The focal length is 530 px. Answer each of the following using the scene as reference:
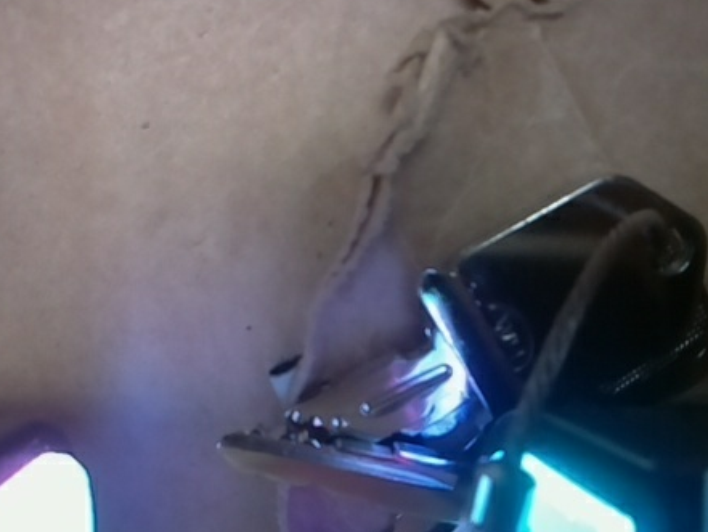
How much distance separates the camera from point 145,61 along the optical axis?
2.24 inches

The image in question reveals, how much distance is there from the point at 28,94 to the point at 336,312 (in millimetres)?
45

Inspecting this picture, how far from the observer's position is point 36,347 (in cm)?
6.1

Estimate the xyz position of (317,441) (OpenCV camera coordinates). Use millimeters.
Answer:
(-4, 21, 64)

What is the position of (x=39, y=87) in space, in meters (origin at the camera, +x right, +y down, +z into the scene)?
(-0.036, -0.021, 0.055)

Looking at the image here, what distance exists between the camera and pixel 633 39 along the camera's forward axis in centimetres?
6.3

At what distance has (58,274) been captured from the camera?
60mm

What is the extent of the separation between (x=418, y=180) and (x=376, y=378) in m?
0.024

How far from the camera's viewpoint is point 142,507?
0.067 metres

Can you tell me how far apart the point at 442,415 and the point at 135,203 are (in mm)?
44

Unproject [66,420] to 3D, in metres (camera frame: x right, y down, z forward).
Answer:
(-0.037, 0.020, 0.063)

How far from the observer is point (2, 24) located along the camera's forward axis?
0.053 meters

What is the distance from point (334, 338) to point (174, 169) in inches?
1.11

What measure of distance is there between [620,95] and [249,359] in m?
0.054

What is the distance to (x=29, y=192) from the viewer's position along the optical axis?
2.26 inches

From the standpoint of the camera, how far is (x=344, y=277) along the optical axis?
0.065 metres

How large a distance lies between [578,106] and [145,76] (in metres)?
0.050

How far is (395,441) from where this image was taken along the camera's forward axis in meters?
0.064
